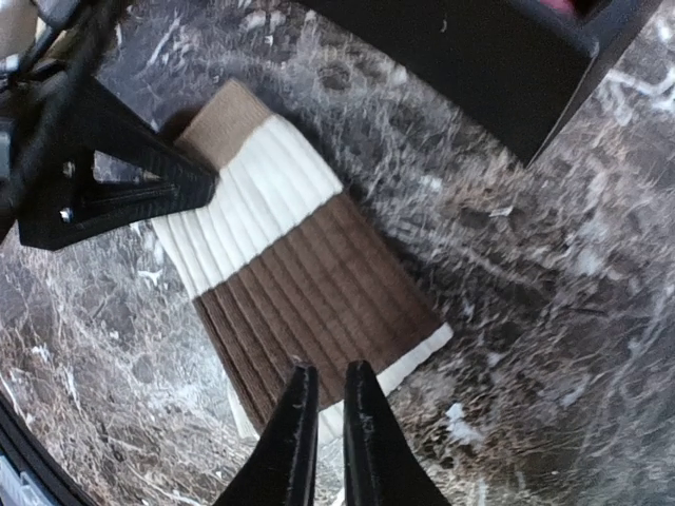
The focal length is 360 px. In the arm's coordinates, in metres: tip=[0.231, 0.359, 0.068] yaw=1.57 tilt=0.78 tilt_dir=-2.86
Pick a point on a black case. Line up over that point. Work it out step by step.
Black case: at (519, 63)
Spot straight below the gripper: (366, 355)
Offset right in the image ≈ 0.051 m
Offset up in the image ≈ 0.079 m
Image right, in the arm's axes = (cos(yaw), sin(yaw)) = (cos(1.57), sin(1.57)) = (0.001, 1.000)
Image up, in the arm's axes = (-sin(yaw), cos(yaw)) = (-1.000, 0.001)
Move = offset right × image right + offset up × image up = 0.051 × (0.001, 1.000) + 0.079 × (-1.000, 0.001) = (-0.079, 0.051) m
Goal = tip + move = (0.231, 0.359) + (-0.079, 0.051) = (0.152, 0.410) m
Distance to move = √((-0.079)² + 0.051²) = 0.094 m
Lined up before moving (within 0.02 m)? 0.094 ≥ 0.02, so no
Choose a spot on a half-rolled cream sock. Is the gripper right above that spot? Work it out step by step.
Half-rolled cream sock: at (293, 281)
Spot straight below the gripper: (366, 355)
Offset right in the image ≈ -0.029 m
Offset up in the image ≈ 0.027 m
Image right, in the arm's axes = (cos(yaw), sin(yaw)) = (cos(1.57), sin(1.57)) = (0.001, 1.000)
Image up, in the arm's axes = (-sin(yaw), cos(yaw)) = (-1.000, 0.001)
Move = offset right × image right + offset up × image up = -0.029 × (0.001, 1.000) + 0.027 × (-1.000, 0.001) = (-0.027, -0.029) m
Goal = tip + move = (0.231, 0.359) + (-0.027, -0.029) = (0.204, 0.330) m
Distance to move = √((-0.027)² + (-0.029)²) = 0.040 m
Lined up (within 0.02 m)? 0.040 ≥ 0.02, so no
